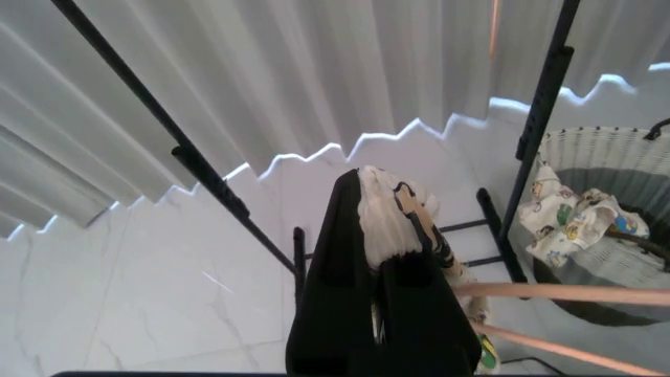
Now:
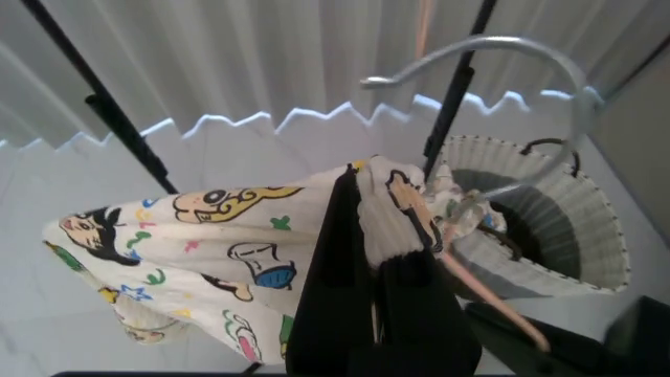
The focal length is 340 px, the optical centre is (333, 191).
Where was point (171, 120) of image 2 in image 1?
[247, 164]
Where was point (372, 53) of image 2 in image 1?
[437, 59]
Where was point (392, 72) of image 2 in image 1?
[462, 78]
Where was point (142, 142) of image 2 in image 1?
[224, 186]
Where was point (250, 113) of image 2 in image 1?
[320, 146]
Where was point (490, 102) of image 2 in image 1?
[581, 90]
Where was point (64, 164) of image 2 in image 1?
[162, 217]
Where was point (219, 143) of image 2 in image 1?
[293, 179]
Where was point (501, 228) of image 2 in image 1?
[642, 232]
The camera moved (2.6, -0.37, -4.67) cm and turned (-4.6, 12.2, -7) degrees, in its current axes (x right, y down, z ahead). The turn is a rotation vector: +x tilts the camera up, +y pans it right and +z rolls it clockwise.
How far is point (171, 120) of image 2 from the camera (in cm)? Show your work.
Same point in image 1: (247, 164)
Lens distortion: small
Corrected for the turn = (247, 164) rotated by (4.6, -12.2, 7) degrees = (169, 117)
Shift in y = 117 - 120 = -3 px, too small to triangulate
Depth by eye ≈ 148.3 cm
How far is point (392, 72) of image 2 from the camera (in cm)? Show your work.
Same point in image 1: (462, 78)
Lens distortion: small
Corrected for the turn = (462, 78) rotated by (4.6, -12.2, 7) degrees = (401, 67)
Shift in x = 401 - 392 = 9 px, too small to triangulate
Depth by eye ≈ 137.5 cm
